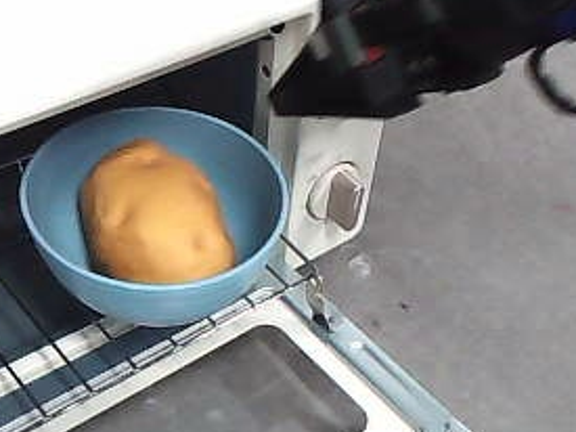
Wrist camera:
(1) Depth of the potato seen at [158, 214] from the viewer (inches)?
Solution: around 17.4 in
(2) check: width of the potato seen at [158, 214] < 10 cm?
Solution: yes
